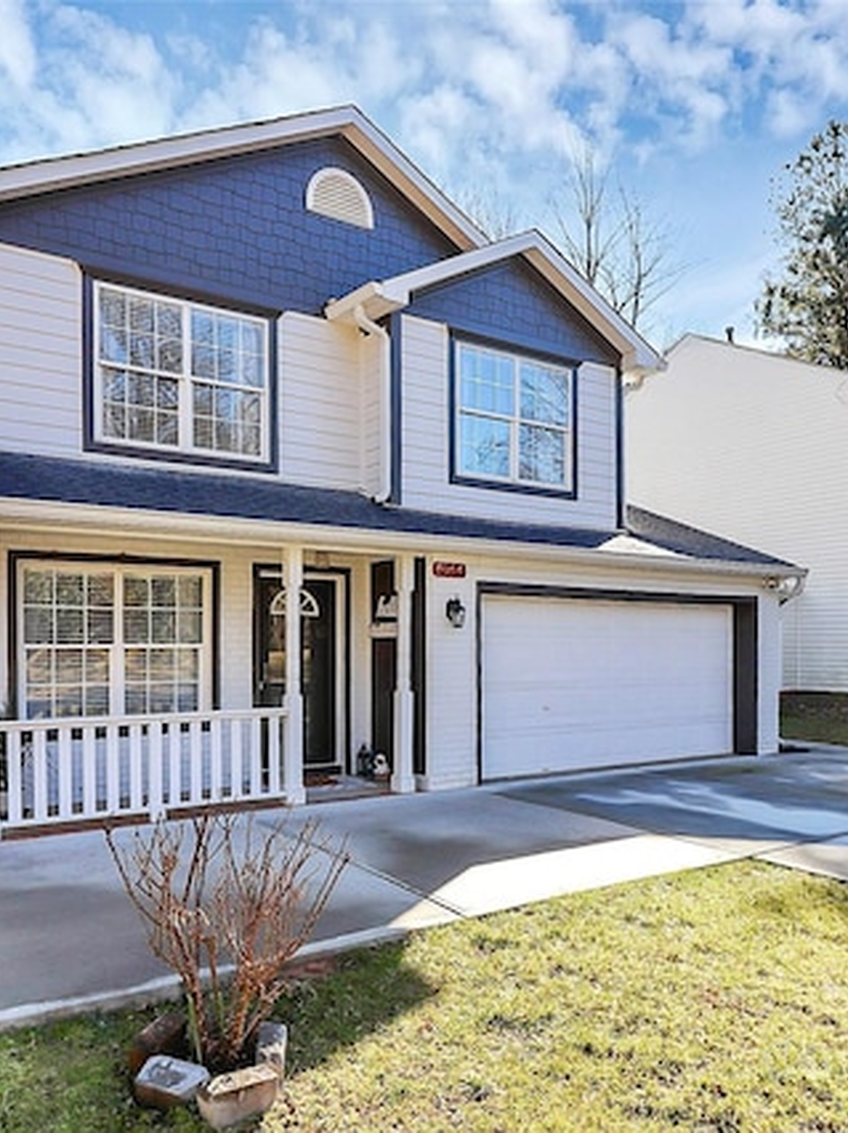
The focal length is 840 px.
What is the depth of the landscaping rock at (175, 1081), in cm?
305.0
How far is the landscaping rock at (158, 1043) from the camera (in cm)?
329.1
